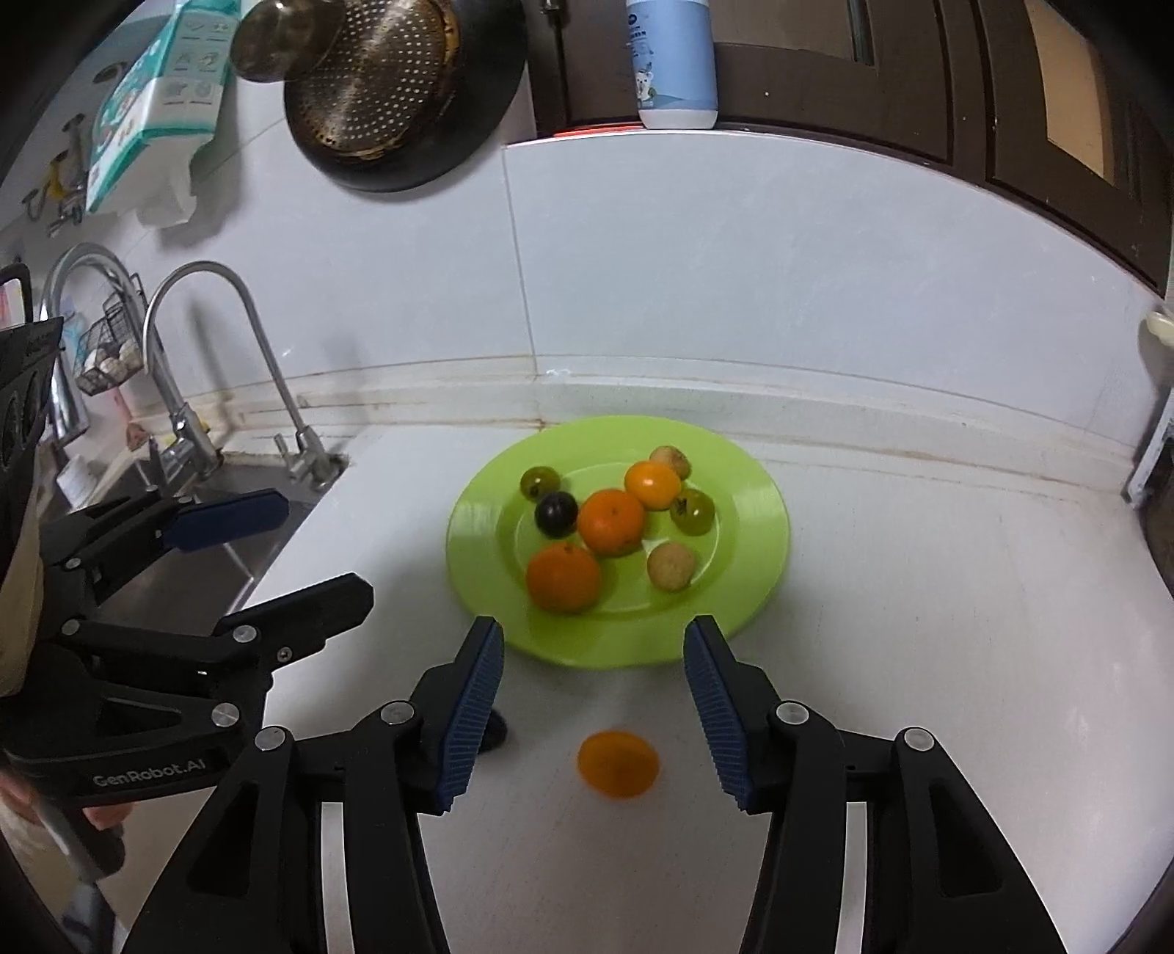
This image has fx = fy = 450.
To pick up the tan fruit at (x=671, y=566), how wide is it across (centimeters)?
2.9 centimeters
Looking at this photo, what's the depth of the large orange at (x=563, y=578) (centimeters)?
23.5 centimeters
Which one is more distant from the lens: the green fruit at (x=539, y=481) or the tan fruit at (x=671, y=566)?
The green fruit
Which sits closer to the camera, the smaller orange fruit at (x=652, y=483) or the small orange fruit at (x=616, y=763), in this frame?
The small orange fruit
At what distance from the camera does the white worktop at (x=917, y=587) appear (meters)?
0.240 meters
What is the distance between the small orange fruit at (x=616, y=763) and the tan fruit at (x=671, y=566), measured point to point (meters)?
0.113 meters
